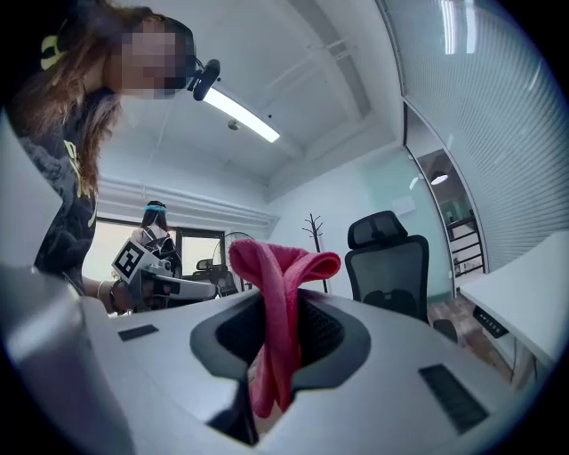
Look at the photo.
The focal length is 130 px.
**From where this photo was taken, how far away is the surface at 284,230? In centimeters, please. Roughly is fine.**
Roughly 293 centimeters from the viewpoint.

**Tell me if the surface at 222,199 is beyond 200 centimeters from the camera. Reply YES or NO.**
YES

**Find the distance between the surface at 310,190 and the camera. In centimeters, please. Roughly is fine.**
It's 261 centimeters away.

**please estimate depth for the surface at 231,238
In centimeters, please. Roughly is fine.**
Its depth is about 262 centimeters.

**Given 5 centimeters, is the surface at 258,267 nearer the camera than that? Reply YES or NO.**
NO

